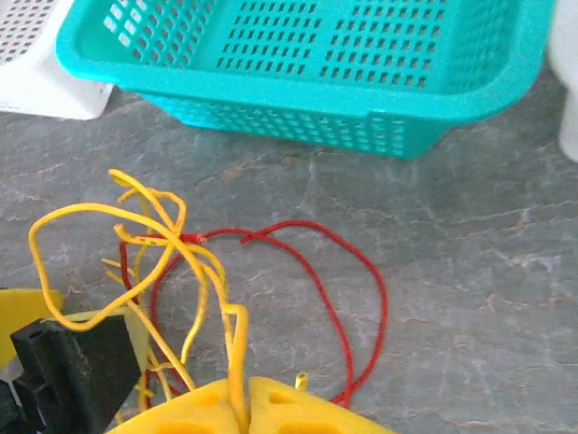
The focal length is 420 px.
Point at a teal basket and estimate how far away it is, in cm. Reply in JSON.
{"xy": [368, 68], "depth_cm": 31.2}
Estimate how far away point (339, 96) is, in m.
0.192
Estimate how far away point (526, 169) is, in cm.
26.2
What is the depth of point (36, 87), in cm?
28.7
